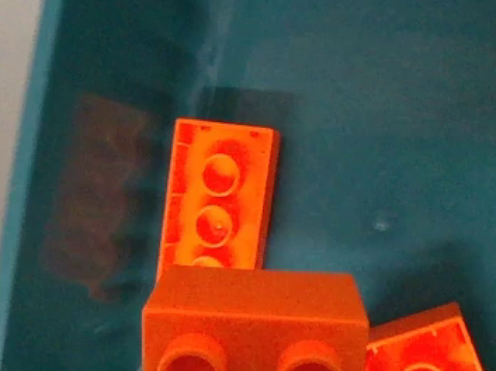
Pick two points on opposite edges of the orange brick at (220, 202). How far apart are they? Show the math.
Actual size ~ 3.2 cm
Endpoints: (166, 196), (269, 209)
Size in pixels = sqrt((269 - 166)**2 + (209 - 196)**2) = 104 px
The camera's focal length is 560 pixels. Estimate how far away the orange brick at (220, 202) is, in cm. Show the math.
Distance = focal length * actual size / size in pixels = 560 * 3.2 / 104 = 17.2 cm
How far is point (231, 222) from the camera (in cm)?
16.7
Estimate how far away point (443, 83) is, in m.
0.160
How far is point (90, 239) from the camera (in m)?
0.158
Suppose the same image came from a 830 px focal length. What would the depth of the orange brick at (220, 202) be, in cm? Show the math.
Distance = focal length * actual size / size in pixels = 830 * 3.2 / 104 = 25.5 cm
